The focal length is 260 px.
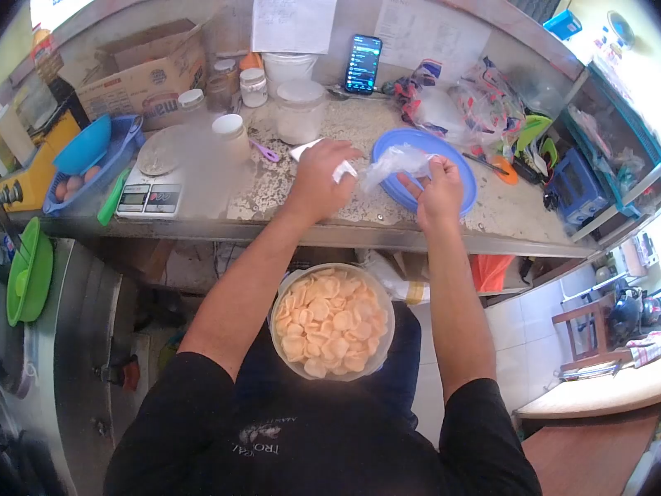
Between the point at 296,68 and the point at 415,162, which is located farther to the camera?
the point at 296,68

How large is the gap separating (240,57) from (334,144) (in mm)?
403

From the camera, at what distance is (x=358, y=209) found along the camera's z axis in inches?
16.77

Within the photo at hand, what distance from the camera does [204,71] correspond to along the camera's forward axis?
468 millimetres

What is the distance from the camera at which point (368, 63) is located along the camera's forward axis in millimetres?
506

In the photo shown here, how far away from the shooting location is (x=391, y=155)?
0.347 metres

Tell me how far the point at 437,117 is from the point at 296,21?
15.69 inches

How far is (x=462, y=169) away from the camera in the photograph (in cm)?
48.9

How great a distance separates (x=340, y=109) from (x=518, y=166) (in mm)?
524

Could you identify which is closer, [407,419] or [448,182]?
[448,182]

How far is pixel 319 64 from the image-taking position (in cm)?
54.2

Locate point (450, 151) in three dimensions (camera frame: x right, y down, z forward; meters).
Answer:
(0.270, -0.218, 0.504)

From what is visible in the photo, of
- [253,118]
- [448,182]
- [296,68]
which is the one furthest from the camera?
[253,118]

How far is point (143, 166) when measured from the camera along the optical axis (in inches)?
14.80

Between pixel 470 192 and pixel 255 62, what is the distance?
55.4 centimetres

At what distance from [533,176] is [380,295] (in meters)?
0.594

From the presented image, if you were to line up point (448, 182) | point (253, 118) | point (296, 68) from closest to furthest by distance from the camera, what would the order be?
point (448, 182) < point (296, 68) < point (253, 118)

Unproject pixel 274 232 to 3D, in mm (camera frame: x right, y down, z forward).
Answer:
(-76, -21, 343)

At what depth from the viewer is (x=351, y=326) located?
19.32 inches

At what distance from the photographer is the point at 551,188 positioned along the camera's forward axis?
21.92 inches

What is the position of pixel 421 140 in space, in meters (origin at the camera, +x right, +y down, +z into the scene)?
(0.200, -0.237, 0.506)

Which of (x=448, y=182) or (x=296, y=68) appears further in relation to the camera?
(x=296, y=68)

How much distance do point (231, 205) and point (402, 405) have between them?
0.551m
